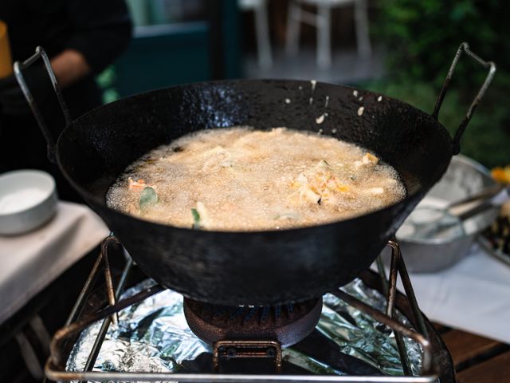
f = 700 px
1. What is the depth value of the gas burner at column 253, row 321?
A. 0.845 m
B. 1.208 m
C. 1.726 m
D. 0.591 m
A.
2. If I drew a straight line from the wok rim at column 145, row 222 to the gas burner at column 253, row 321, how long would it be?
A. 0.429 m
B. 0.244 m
B.
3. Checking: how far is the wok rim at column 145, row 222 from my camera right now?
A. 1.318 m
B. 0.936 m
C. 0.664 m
C.
